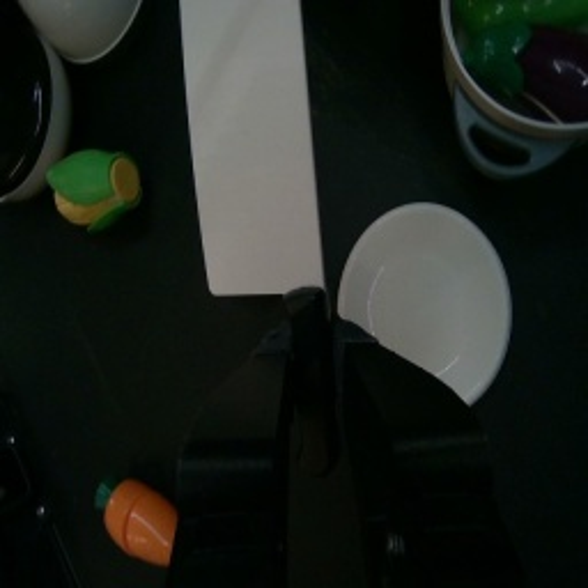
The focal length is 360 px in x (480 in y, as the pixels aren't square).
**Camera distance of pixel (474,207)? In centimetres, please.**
22.0 centimetres.

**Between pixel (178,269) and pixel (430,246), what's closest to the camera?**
Pixel (430,246).

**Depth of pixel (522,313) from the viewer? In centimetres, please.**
20.9 centimetres.

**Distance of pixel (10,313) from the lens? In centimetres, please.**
32.8 centimetres.

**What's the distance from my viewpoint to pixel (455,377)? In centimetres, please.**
21.0 centimetres.

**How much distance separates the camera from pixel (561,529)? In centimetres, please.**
19.8 centimetres.

